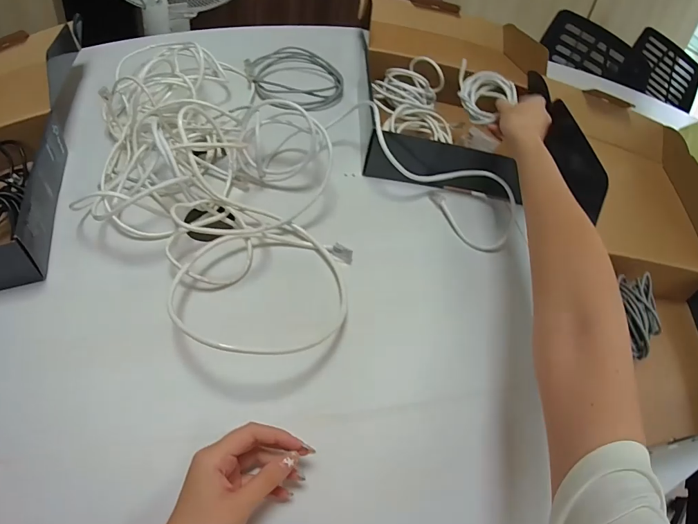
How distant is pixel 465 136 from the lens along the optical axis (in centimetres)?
59.7

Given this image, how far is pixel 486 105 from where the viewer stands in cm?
55.1

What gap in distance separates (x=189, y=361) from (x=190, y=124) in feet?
1.129

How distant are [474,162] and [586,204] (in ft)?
0.645

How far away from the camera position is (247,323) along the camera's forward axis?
1.275 ft

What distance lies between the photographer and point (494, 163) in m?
0.572

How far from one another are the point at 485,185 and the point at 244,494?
19.57 inches

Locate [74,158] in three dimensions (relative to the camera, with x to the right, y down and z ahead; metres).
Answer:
(-0.388, -0.162, 0.507)

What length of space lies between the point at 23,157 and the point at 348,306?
1.506 feet

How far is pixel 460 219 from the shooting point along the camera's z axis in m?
0.530

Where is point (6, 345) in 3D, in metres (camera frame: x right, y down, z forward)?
(-0.336, 0.075, 0.311)

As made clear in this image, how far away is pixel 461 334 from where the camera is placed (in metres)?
0.428

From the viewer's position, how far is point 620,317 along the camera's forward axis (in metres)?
0.262

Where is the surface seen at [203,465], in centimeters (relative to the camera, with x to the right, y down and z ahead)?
(-10.0, 14.3, 26.1)

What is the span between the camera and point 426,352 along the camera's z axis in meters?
0.408

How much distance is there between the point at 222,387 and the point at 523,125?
1.364ft

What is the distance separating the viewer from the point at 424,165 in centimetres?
55.8

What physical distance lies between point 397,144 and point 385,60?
17.5cm
